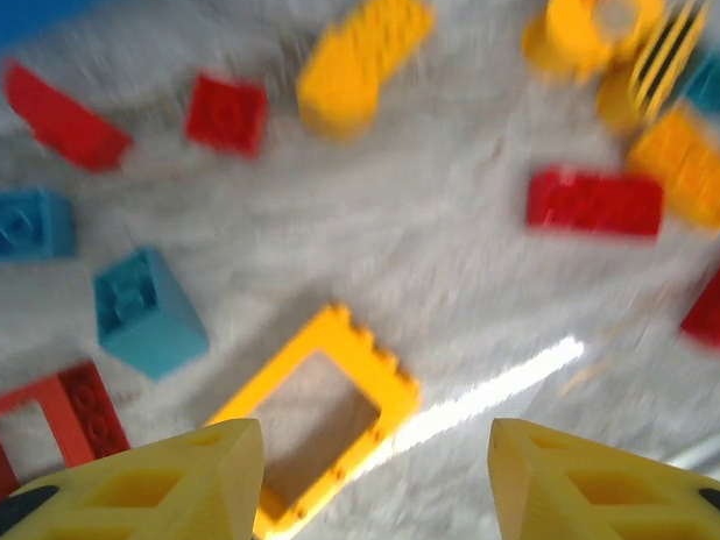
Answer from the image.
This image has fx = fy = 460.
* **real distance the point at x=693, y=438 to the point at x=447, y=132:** 9 inches
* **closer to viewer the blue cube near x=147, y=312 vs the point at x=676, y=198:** The blue cube near x=147, y=312
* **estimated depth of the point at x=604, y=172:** 10 inches
